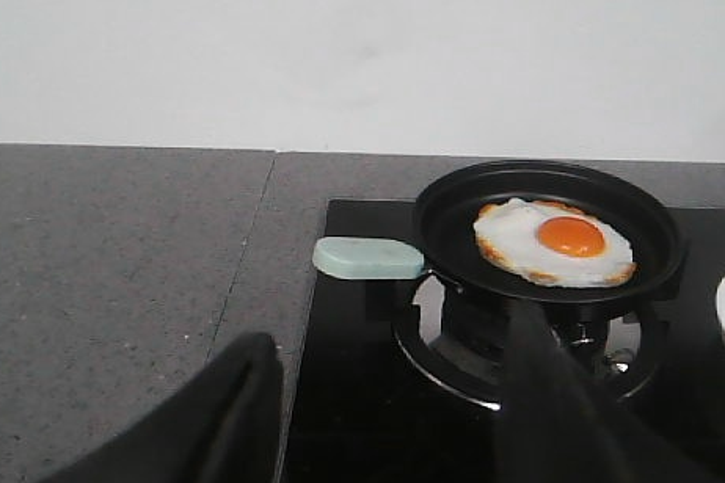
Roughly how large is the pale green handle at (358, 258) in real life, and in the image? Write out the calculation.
Actual span ≈ 6.1 cm
Endpoints: (312, 256), (422, 262)
Span in the image = √((422 − 312)² + (262 − 256)²) = 110 px
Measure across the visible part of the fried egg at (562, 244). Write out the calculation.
Actual span ≈ 9.5 cm
Endpoints: (476, 236), (631, 251)
Span in the image = √((631 − 476)² + (251 − 236)²) = 156 px
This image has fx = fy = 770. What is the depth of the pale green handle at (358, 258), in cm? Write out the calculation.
Distance from the camera = focal length × actual span ÷ span in the image = 770 × 6.1 ÷ 110 = 42.7 cm
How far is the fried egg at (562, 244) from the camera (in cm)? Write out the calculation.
Distance from the camera = focal length × actual span ÷ span in the image = 770 × 9.5 ÷ 156 = 46.9 cm
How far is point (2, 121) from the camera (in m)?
0.744
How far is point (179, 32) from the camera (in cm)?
69.6
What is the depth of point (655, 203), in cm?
49.7
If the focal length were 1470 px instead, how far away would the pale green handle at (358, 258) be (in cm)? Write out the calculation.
Distance from the camera = focal length × actual span ÷ span in the image = 1470 × 6.1 ÷ 110 = 81.5 cm
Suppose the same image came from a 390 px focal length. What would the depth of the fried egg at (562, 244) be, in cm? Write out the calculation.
Distance from the camera = focal length × actual span ÷ span in the image = 390 × 9.5 ÷ 156 = 23.8 cm
